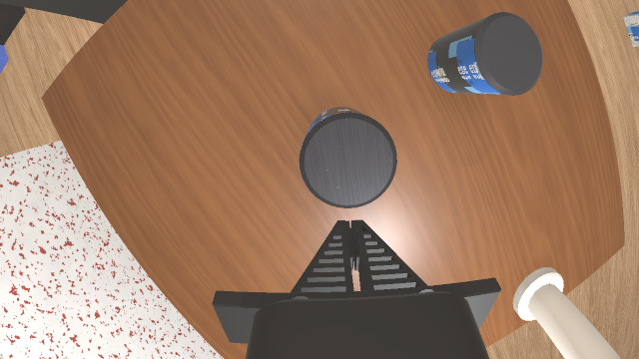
- Along the optical axis, what's the offset from the can located at column 347, row 158 to pixel column 245, row 178 in centimetres? Answer in a sentence.
- The gap is 12.0 centimetres.
- Along the optical axis, what's the offset from pixel column 397, row 226 to pixel column 621, row 297 in centimetres? Answer in a sentence.
- The gap is 101.2 centimetres.
- Along the optical axis, what's the offset from pixel column 43, row 334 to pixel column 628, row 130 in centimetres? Answer in a sentence.
- The gap is 77.6 centimetres.
- Along the optical axis, what's the offset from pixel column 361, row 20 to pixel column 199, row 173 in centimetres? Answer in a sentence.
- The gap is 4.7 centimetres.
